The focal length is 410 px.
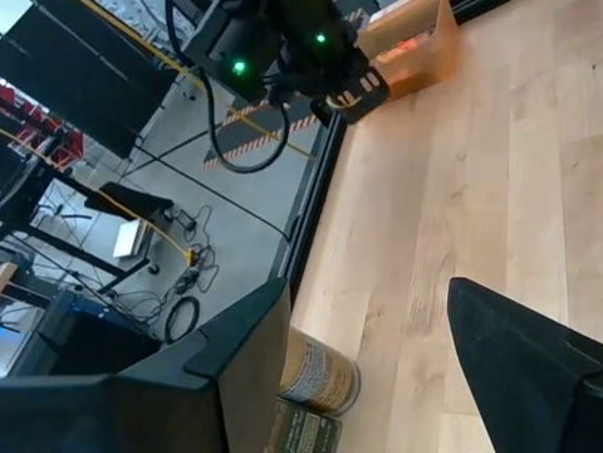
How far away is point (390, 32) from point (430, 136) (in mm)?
231

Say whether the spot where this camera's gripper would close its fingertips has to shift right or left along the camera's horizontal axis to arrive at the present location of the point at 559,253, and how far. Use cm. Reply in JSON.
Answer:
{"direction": "right", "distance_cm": 19.3}

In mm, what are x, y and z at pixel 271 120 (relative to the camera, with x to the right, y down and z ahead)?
(-213, -790, 3067)

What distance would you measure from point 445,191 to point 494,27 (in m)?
0.268

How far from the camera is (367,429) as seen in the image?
35.1cm

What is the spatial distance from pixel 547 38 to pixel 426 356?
391 millimetres

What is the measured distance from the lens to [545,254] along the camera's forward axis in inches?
12.78

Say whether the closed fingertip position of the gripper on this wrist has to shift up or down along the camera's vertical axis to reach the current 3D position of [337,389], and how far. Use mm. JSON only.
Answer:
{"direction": "down", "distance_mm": 124}

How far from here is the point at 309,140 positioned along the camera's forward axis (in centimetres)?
251.1

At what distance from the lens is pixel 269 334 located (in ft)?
0.270

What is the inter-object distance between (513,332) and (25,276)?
282.7 cm

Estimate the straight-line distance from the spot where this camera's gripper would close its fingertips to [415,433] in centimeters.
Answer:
27.0

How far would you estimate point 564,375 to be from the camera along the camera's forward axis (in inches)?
2.29

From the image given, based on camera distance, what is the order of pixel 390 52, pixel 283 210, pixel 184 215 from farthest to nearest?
pixel 184 215, pixel 283 210, pixel 390 52

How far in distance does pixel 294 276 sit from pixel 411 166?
0.654ft

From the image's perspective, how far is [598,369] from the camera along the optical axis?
57 millimetres

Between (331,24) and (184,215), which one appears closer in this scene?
(331,24)

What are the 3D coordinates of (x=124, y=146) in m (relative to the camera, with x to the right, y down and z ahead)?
(-2.091, -0.950, 5.010)

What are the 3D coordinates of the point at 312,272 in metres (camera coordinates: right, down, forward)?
(0.014, 0.058, 0.513)

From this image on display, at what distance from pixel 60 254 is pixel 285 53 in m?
3.293

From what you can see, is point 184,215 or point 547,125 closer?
point 547,125

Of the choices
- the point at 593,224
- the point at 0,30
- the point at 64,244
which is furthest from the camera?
the point at 0,30

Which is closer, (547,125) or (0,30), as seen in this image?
(547,125)

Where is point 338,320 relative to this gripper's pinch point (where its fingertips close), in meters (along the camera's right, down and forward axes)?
(0.023, 0.082, 0.333)

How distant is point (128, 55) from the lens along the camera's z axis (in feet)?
17.136

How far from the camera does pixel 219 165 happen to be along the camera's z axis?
326.7 centimetres

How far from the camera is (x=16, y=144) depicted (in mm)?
2581
